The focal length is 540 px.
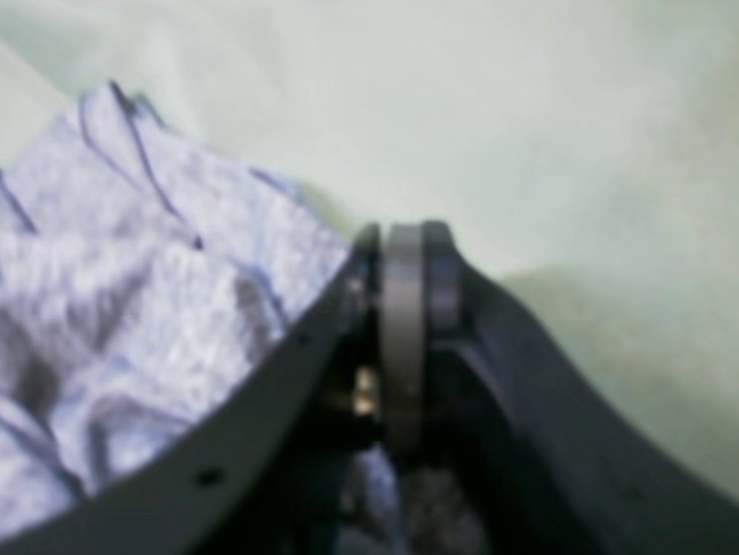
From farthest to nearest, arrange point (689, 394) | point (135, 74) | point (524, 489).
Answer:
1. point (135, 74)
2. point (689, 394)
3. point (524, 489)

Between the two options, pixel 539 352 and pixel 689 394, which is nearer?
pixel 539 352

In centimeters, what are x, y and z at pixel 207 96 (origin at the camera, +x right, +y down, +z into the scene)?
(-5.3, -6.0, 18.8)

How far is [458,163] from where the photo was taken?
153 millimetres

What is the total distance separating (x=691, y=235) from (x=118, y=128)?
0.575 ft

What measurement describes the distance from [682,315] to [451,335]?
7.2 cm

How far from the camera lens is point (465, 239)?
0.147m

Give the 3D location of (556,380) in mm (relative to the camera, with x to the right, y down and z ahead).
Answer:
(26, 14, 72)

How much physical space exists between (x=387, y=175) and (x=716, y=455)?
11.1 cm

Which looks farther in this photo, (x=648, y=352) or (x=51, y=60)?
(x=51, y=60)

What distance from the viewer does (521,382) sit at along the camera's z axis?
2.82 inches

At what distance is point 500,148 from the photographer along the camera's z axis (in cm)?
15.0

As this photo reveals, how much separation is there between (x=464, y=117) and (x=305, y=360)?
0.102 m

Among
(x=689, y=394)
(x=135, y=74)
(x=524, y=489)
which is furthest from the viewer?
(x=135, y=74)

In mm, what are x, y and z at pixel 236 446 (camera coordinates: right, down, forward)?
(-15, 20, 64)

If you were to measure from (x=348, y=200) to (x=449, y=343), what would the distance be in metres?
0.083

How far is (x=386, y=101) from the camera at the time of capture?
165 millimetres

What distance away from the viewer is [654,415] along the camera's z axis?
0.402ft

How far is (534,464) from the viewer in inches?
2.49

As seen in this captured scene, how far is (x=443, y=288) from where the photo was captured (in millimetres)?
91

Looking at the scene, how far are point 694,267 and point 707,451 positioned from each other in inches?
1.72

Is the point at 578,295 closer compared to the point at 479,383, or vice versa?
the point at 479,383

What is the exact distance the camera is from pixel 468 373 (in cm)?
8.4
